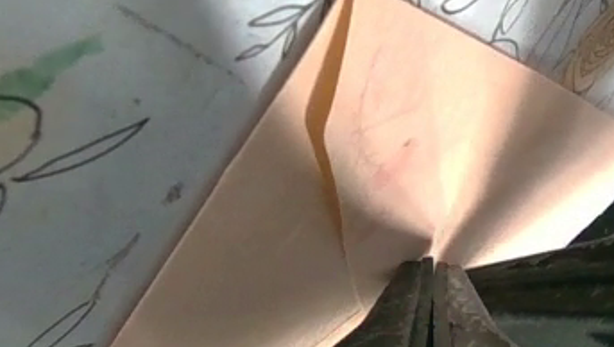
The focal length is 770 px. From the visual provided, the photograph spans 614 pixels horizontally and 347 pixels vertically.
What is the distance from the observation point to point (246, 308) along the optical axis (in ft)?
0.37

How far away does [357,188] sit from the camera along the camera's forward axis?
11.0cm

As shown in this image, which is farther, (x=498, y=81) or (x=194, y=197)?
(x=498, y=81)

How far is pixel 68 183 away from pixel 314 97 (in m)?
0.03

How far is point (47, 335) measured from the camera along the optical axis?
0.09 m

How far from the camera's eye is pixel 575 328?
0.14 m

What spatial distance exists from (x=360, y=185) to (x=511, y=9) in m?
0.03

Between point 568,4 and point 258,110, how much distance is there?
0.200 feet

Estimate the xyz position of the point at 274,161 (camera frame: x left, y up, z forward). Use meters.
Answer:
(0.003, 0.001, 0.092)

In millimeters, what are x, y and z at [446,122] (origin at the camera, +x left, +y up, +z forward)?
(-21, 8, 116)

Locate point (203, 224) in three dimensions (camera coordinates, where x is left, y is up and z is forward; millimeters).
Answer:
(11, -6, 91)

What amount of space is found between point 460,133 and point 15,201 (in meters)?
0.07

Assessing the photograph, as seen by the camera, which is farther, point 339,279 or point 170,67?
point 339,279

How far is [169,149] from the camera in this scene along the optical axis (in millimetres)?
79

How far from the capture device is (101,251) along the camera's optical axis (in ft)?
0.27

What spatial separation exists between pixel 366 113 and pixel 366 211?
2.4cm

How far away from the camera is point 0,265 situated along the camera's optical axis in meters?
0.07

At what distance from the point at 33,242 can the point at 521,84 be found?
0.08 meters

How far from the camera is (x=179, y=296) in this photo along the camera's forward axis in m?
0.10

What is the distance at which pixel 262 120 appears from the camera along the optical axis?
85 mm
